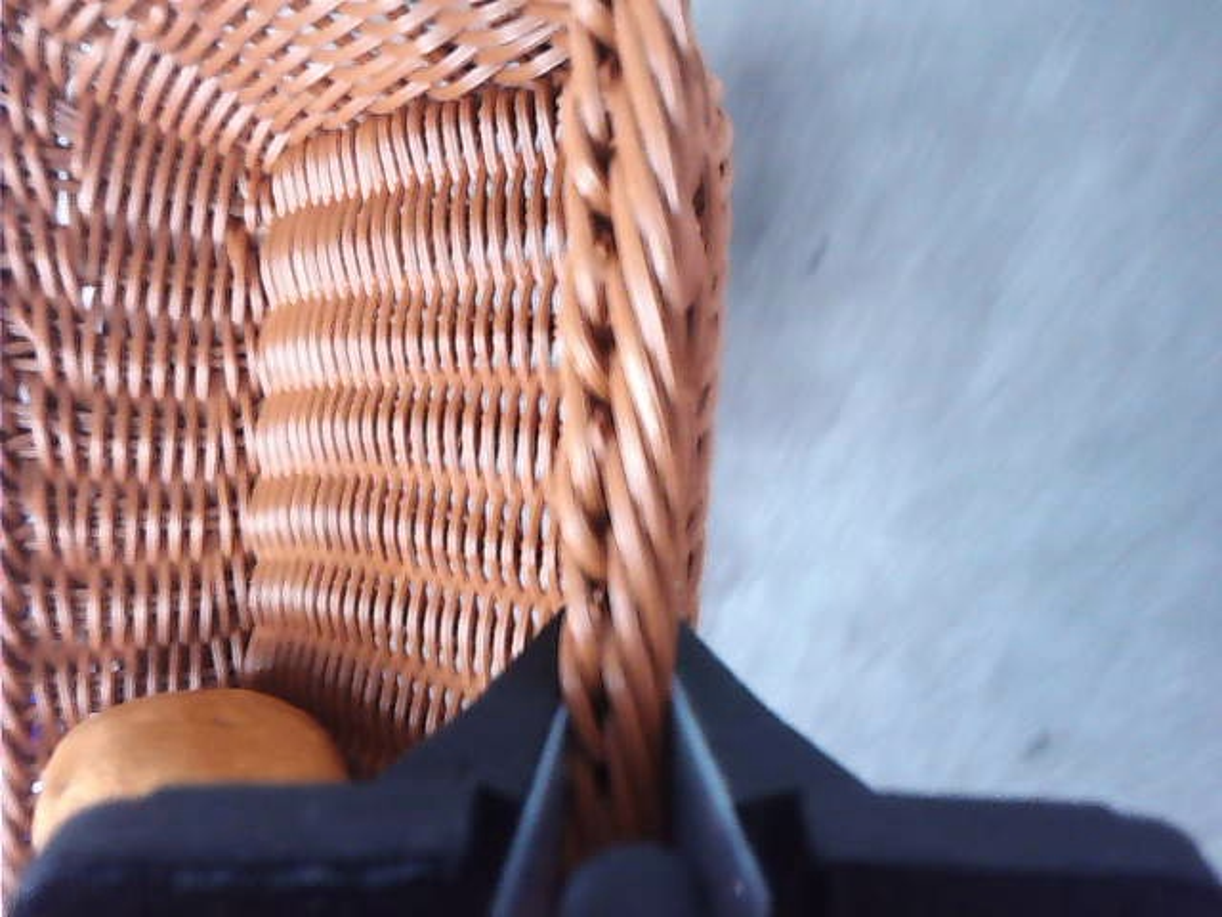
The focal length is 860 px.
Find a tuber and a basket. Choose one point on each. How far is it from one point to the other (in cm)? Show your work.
Tuber: pixel (182, 755), depth ≈ 17.7 cm
Basket: pixel (621, 383), depth ≈ 9.5 cm
Difference across the image ≈ 11.4 cm
Depth difference = 17.7 - 9.5 = 8.2 cm
Total distance = sqrt(difference across the image^2 + depth difference^2) = sqrt(11.4^2 + 8.2^2) = 14.0 cm
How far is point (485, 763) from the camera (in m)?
0.083
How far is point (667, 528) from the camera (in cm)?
9.5
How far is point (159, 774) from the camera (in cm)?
17.3
